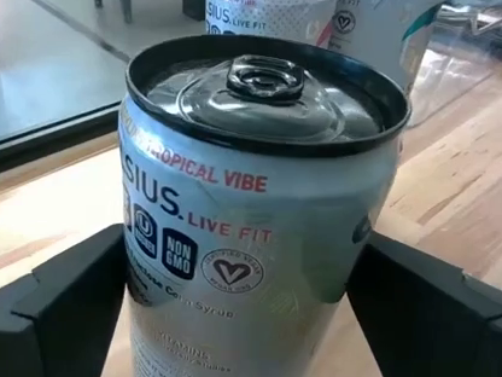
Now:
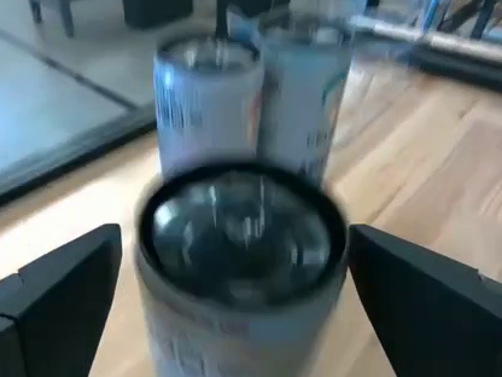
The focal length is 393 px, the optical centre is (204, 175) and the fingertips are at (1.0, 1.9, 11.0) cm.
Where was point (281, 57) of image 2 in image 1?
out of view
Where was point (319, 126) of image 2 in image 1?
[395, 67]
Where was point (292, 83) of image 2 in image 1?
[370, 15]
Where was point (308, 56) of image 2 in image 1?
out of view
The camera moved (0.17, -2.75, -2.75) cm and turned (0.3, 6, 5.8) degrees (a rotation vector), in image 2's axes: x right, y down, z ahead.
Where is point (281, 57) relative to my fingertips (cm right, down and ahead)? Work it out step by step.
In image 1: out of view, so can't triangulate
Depth by eye ~ 20.6 cm
Right of the camera = (x - centre x) * depth / focal length = (281 - 204) * 20.6 / 393 = 4.0 cm
Down from the camera = (y - centre y) * depth / focal length = (57 - 175) * 20.6 / 393 = -6.2 cm
Offset = (right, down, depth) - fingertips = (4.0, -6.2, 20.6) - (1.0, 1.9, 11.0) = (3.0, -8.1, 9.6) cm
Between the fingers? no
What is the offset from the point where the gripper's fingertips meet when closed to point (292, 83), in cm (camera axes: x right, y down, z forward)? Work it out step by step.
In image 1: (370, 15)
Lens distortion: small
Without the rotation = (370, 15) rotated by (-0.3, -6, -5.8) degrees = (307, 10)
Parallax in y = 10 - 83 = -73 px
Pixels from centre = 10 - 175 = -165 px
Depth = (focal length * move down - pixels from centre * move ahead) / parallax = (393 * (-2.75) - (-165) * (-2.75)) / (-73) = (-1080.75 - 453.75) / (-73) = -1534.5 / (-73) = 21.0 cm
Right of the camera = (x - centre x) * depth / focal length = (292 - 204) * 21.0 / 393 = 4.7 cm
Down from the camera = (y - centre y) * depth / focal length = (83 - 175) * 21.0 / 393 = -4.9 cm
Offset = (right, down, depth) - fingertips = (4.7, -4.9, 21.0) - (1.0, 1.9, 11.0) = (3.7, -6.8, 10.0) cm
Between the fingers? no
